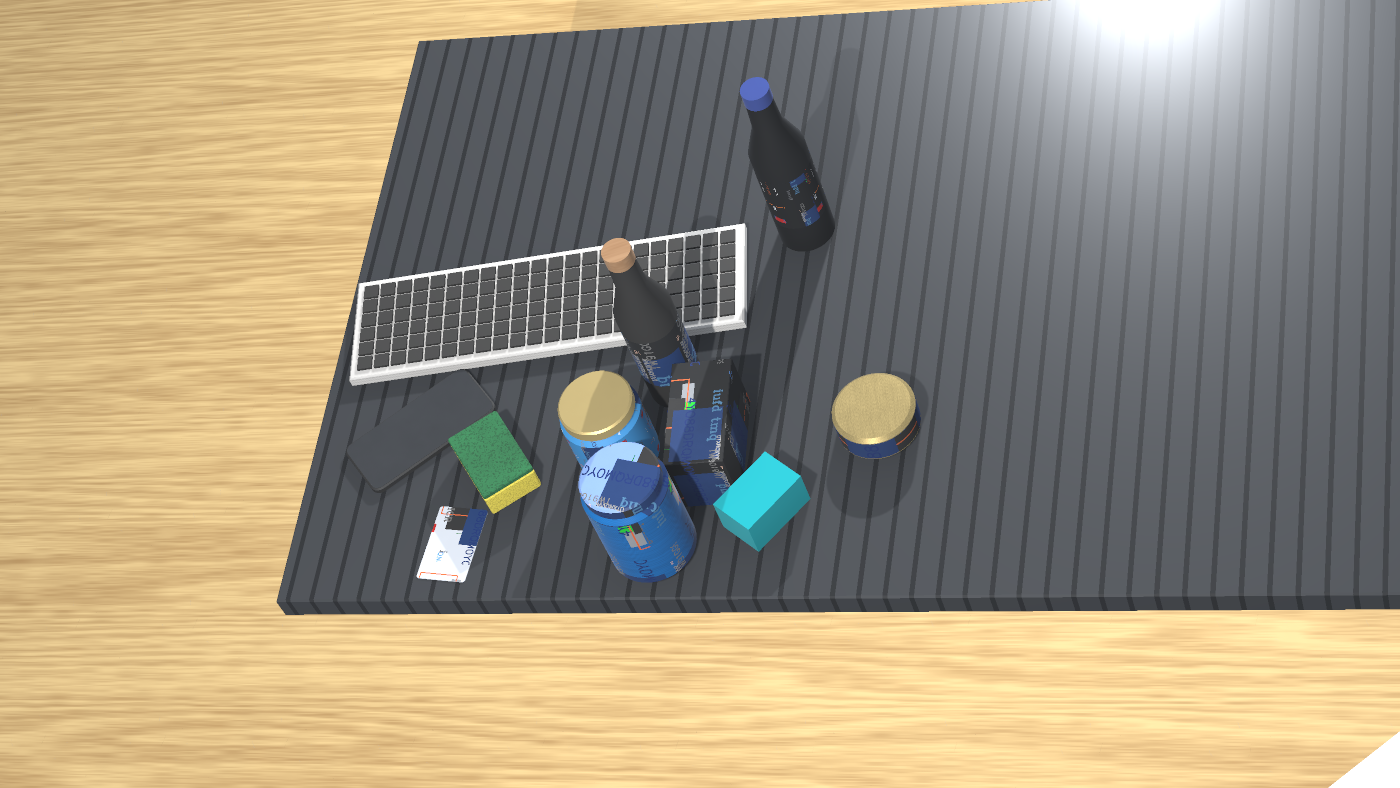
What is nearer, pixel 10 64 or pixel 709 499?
pixel 709 499

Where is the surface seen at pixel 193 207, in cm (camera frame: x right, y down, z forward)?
(-76.1, -28.0, 450.5)

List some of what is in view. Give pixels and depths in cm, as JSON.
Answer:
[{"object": "can", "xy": [876, 415], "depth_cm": 296.0}, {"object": "card", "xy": [452, 544], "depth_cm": 304.8}]

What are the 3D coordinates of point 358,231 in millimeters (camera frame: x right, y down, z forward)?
(-500, -238, 4390)

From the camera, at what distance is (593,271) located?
318.4 centimetres

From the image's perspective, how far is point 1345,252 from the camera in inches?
116.82

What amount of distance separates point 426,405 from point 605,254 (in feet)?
1.130

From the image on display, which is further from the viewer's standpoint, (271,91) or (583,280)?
(271,91)

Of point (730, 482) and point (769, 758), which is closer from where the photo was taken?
point (730, 482)

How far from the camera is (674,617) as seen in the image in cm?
386.4

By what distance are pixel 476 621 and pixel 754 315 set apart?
97.5cm

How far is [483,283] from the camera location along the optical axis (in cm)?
321.4

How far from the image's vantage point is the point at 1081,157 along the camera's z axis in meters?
3.121

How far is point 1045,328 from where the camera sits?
9.874ft

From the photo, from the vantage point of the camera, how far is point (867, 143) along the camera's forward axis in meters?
3.208

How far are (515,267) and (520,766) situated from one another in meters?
0.842

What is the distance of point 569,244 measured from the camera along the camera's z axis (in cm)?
323.7

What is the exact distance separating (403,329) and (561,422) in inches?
12.07
